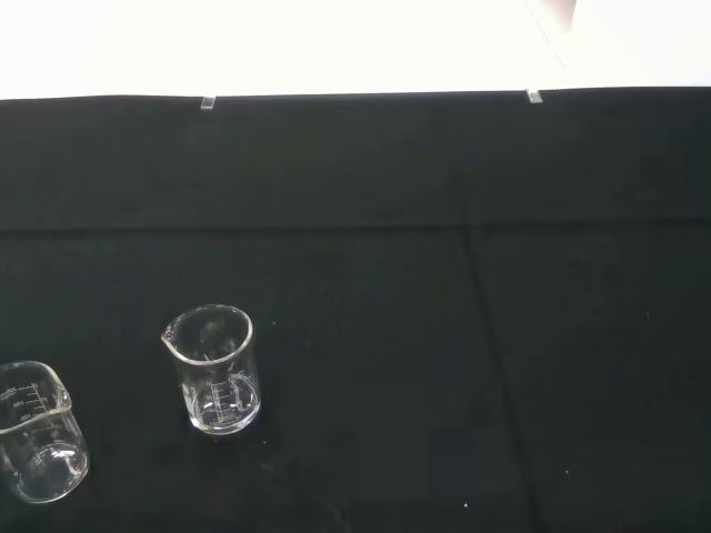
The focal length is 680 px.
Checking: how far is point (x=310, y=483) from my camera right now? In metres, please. 0.556
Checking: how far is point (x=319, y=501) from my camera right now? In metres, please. 0.544
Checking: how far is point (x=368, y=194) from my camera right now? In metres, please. 0.866
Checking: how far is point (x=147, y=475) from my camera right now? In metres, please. 0.561
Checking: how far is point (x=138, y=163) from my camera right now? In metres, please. 0.915
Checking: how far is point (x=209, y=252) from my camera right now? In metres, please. 0.776
